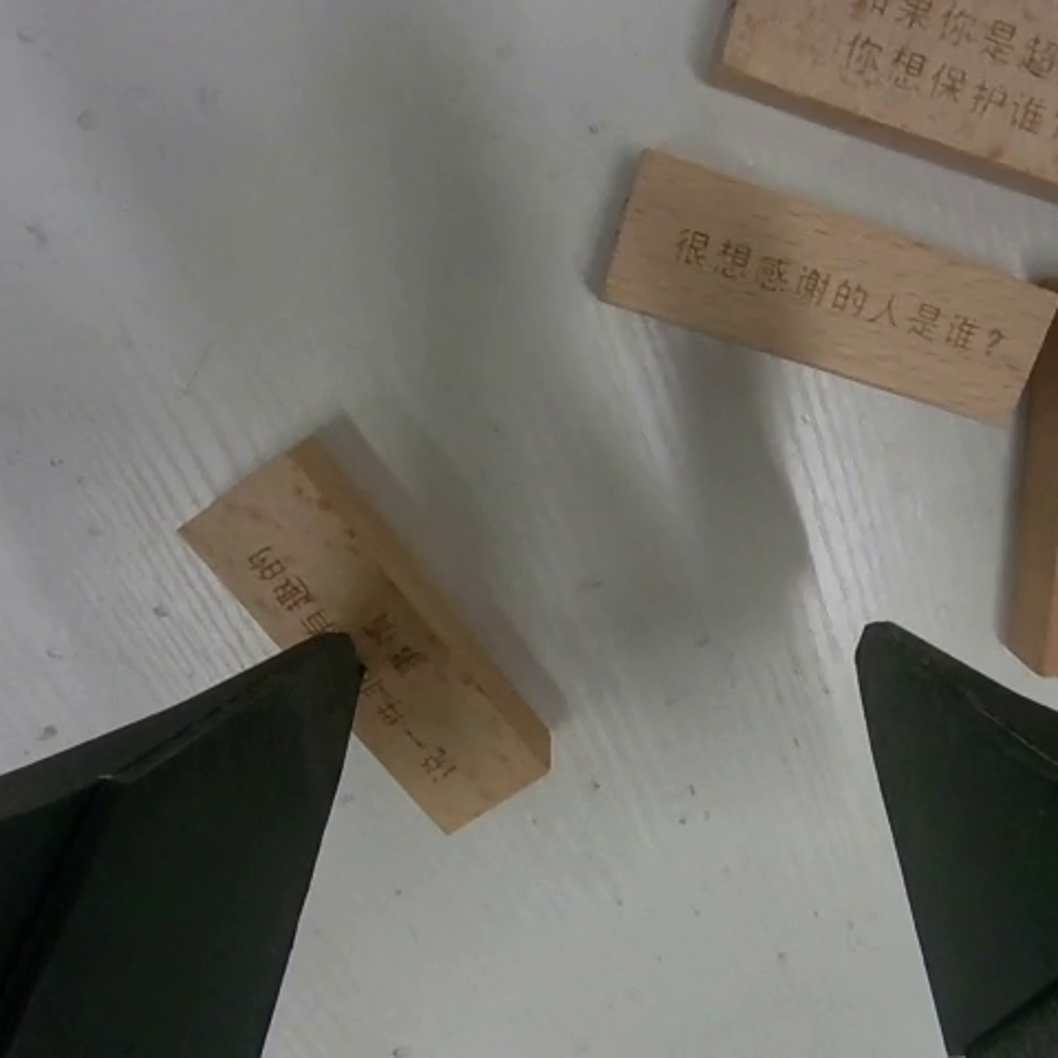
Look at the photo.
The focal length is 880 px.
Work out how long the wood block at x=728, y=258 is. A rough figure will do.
7 cm.
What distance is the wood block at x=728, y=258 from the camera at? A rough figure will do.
14 cm.
